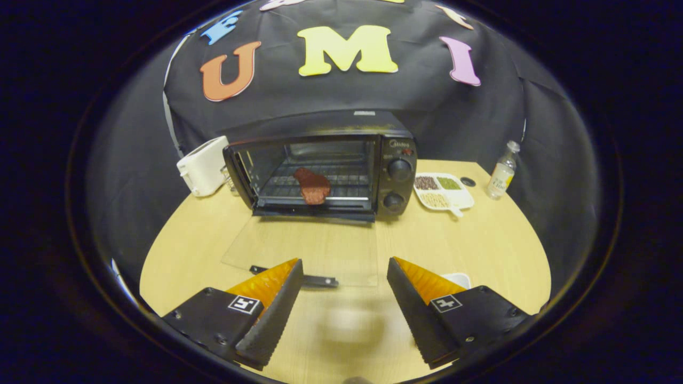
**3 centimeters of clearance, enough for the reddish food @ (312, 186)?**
No.

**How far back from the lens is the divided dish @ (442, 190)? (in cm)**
~39.8 centimeters.

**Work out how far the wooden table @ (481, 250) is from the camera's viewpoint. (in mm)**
~252 millimeters.

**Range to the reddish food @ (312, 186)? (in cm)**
~34.0 centimeters.

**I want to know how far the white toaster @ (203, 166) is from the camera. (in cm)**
~38.9 centimeters.

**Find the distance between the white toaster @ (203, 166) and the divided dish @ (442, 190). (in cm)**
~70.8 centimeters.

